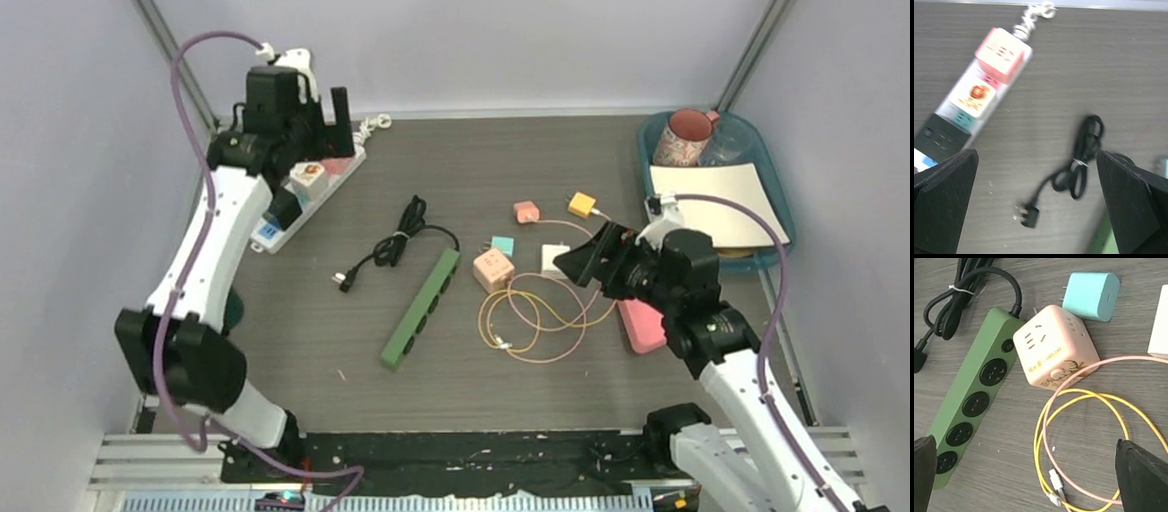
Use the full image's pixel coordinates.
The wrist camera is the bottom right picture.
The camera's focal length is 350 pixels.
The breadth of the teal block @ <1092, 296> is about 4.9 cm.
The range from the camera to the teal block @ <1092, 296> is 32.2 cm.
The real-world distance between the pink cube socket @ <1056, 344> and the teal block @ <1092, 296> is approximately 6.2 cm.
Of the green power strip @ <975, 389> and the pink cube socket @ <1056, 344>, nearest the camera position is the pink cube socket.
